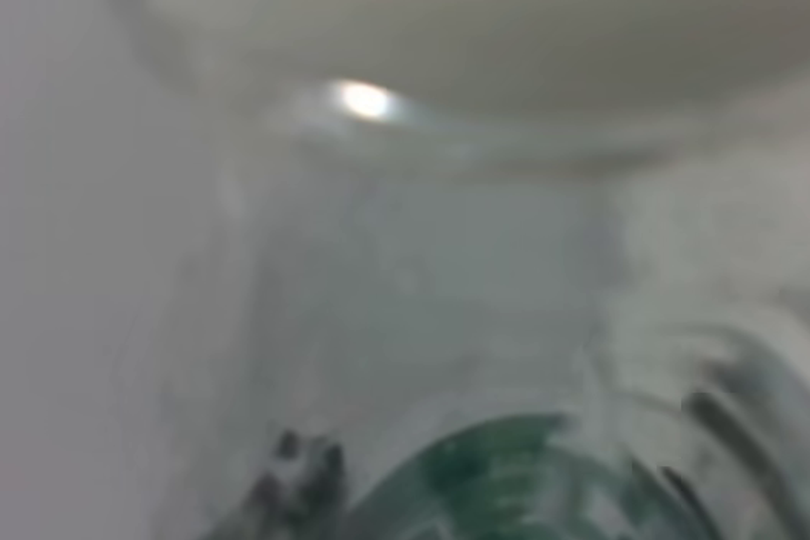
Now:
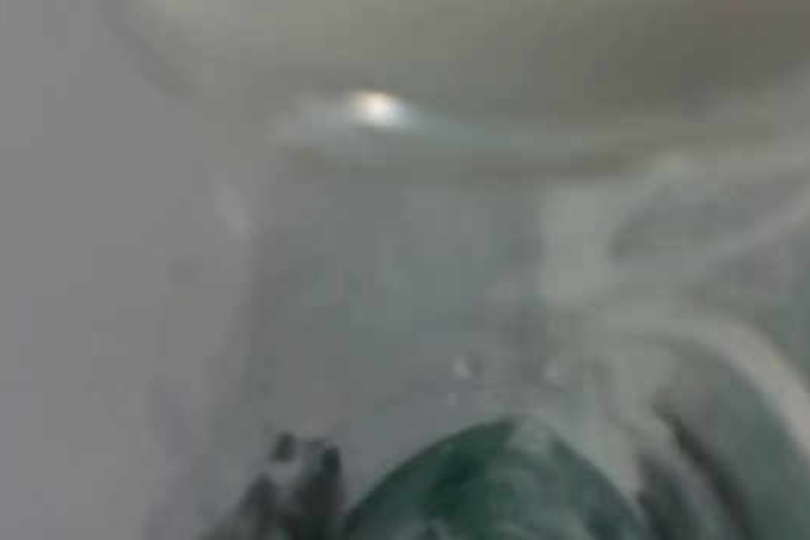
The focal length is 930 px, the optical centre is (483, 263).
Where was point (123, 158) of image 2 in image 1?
[206, 179]
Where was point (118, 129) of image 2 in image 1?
[206, 148]
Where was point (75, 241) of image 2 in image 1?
[144, 261]
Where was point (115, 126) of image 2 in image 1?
[203, 144]
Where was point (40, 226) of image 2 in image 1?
[111, 241]
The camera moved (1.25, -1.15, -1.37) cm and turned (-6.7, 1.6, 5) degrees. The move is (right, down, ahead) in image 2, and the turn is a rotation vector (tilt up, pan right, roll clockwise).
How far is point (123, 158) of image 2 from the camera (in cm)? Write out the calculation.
In image 1: (206, 179)
Lens distortion: small
Without the rotation = (206, 179) rotated by (6.7, -1.6, -5) degrees = (161, 93)
Parallax in y = 93 - 158 = -65 px
Pixels from centre = 93 - 263 = -170 px
Depth = (focal length * move down - pixels from centre * move ahead) / parallax = (930 * (-1.15) - (-170) * (-1.37)) / (-65) = (-1069.5 - 232.9) / (-65) = -1302.4 / (-65) = 20.0 cm
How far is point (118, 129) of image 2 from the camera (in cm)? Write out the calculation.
In image 1: (206, 148)
Lens distortion: small
Without the rotation = (206, 148) rotated by (6.7, -1.6, -5) degrees = (157, 61)
Parallax in y = 61 - 129 = -68 px
Pixels from centre = 61 - 263 = -202 px
Depth = (focal length * move down - pixels from centre * move ahead) / parallax = (930 * (-1.15) - (-202) * (-1.37)) / (-68) = (-1069.5 - 276.74) / (-68) = -1346.24 / (-68) = 19.8 cm
